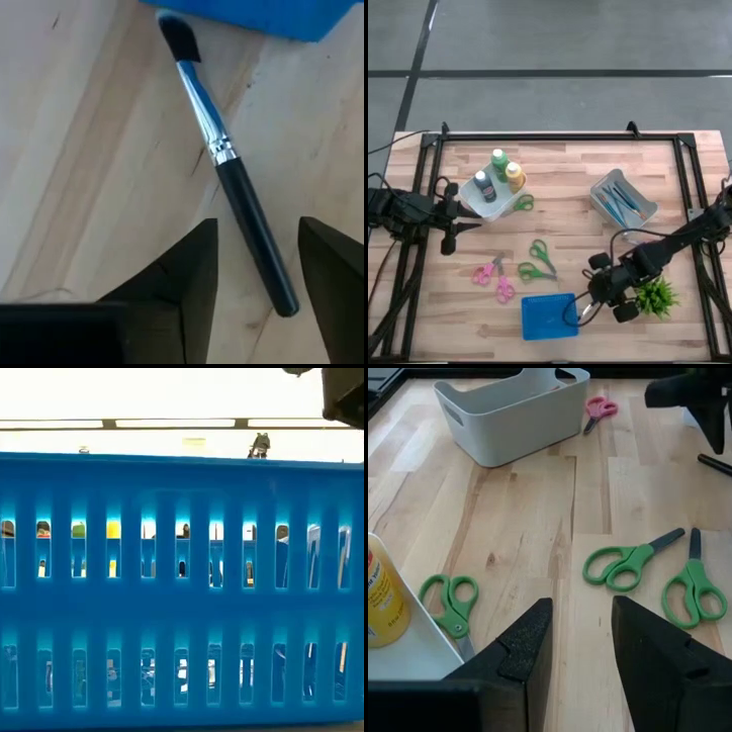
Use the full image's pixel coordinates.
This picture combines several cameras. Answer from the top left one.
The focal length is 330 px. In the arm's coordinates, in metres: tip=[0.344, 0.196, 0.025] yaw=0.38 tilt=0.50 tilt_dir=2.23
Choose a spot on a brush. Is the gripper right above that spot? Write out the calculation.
Brush: at (226, 161)
Where the gripper would land: (267, 235)
Gap right in the picture ≈ -0.016 m
Gap up in the picture ≈ 0.031 m
Picture right, in the arm's axes = (cos(yaw), sin(yaw)) = (cos(0.38), sin(0.38)) = (0.929, 0.371)
Picture up, in the arm's axes = (-sin(yaw), cos(yaw)) = (-0.371, 0.929)
Move = gap right × picture right + gap up × picture up = -0.016 × (0.929, 0.371) + 0.031 × (-0.371, 0.929) = (-0.026, 0.023) m
Target = tip + move = (0.344, 0.196) + (-0.026, 0.023) = (0.318, 0.219) m
Length of the move = √((-0.026)² + 0.023²) = 0.035 m
Lined up (within 0.02 m)? 0.035 ≥ 0.02, so no
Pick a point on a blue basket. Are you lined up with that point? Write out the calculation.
Blue basket: at (256, 15)
Where the gripper would land: (267, 235)
Gap right in the picture ≈ -0.002 m
Gap up in the picture ≈ 0.088 m
Picture right, in the arm's axes = (cos(yaw), sin(yaw)) = (cos(0.38), sin(0.38)) = (0.929, 0.371)
Picture up, in the arm's axes = (-sin(yaw), cos(yaw)) = (-0.371, 0.929)
Move = gap right × picture right + gap up × picture up = -0.002 × (0.929, 0.371) + 0.088 × (-0.371, 0.929) = (-0.035, 0.081) m
Target = tip + move = (0.344, 0.196) + (-0.035, 0.081) = (0.309, 0.277) m
Length of the move = √((-0.035)² + 0.081²) = 0.088 m
Lined up (within 0.02 m)? 0.088 ≥ 0.02, so no
